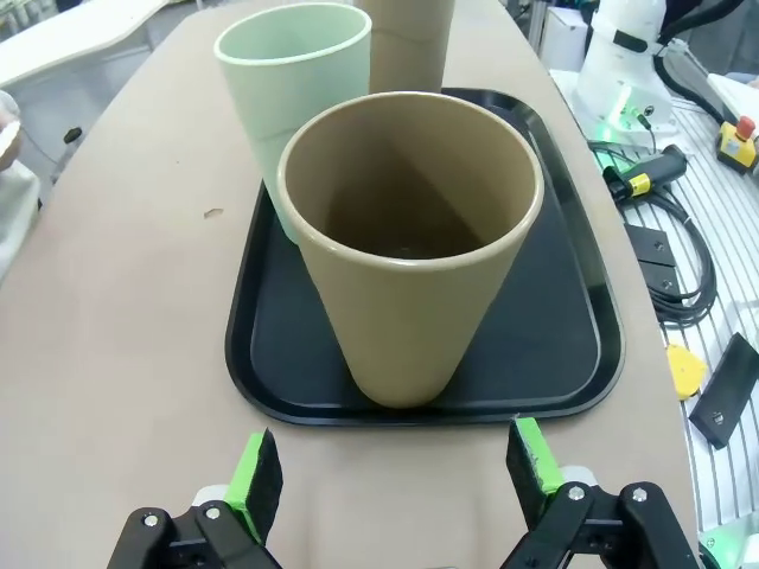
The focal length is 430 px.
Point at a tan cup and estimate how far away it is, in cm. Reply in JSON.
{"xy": [412, 190], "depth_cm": 19.5}
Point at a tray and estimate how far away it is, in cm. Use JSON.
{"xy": [543, 355], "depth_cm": 26.6}
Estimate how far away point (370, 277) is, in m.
0.12
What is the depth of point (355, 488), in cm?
22.6
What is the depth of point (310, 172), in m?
0.16
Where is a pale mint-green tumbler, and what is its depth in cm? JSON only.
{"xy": [293, 62], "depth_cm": 17.8}
